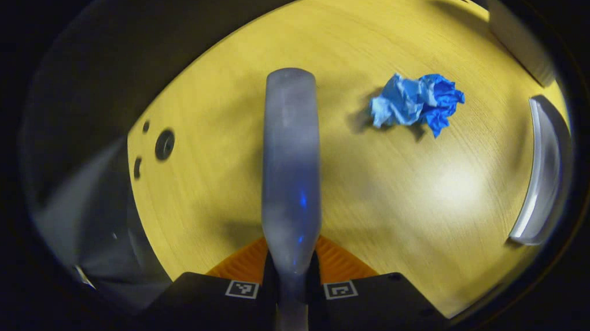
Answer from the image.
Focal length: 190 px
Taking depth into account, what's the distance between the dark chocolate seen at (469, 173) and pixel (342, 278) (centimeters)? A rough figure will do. Not in view.
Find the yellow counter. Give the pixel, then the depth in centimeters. (398, 195), 12 cm
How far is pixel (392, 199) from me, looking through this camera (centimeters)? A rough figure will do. 12 cm.
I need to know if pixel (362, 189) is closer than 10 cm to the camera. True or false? False.
